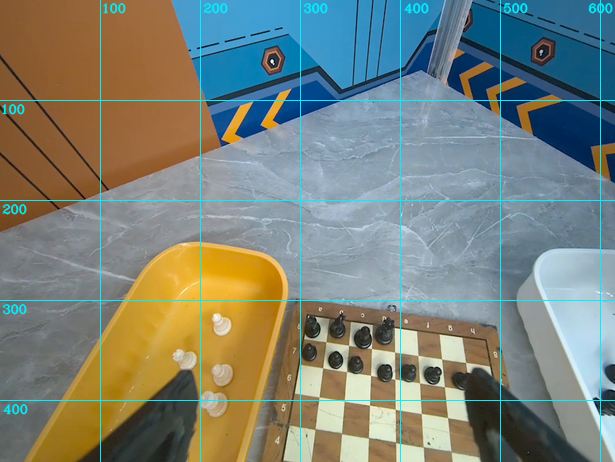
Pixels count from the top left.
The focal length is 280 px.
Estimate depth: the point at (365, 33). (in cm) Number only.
56.6
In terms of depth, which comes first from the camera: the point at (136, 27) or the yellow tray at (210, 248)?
yellow tray at (210, 248)
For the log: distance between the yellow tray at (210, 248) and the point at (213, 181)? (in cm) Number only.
19.1
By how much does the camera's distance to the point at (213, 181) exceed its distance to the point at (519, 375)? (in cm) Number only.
20.3
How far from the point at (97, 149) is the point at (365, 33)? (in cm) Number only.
53.1
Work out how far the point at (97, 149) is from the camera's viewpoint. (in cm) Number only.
46.8
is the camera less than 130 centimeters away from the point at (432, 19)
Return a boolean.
true
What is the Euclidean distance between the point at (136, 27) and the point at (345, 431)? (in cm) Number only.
52.5
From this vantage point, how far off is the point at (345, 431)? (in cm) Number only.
26.6
